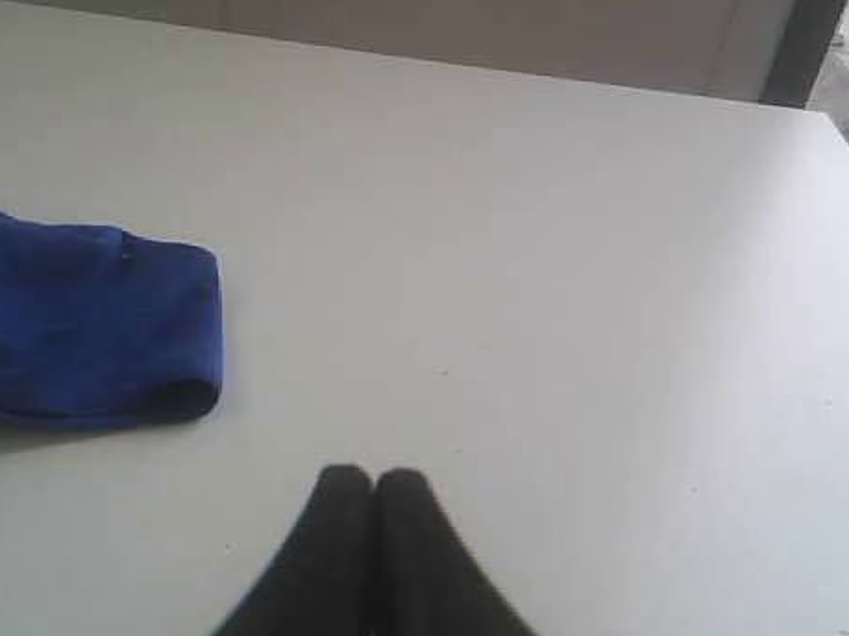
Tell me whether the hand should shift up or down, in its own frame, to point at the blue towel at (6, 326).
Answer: Down
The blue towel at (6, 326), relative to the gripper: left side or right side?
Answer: Left
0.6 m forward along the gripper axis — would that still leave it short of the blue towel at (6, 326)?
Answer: No
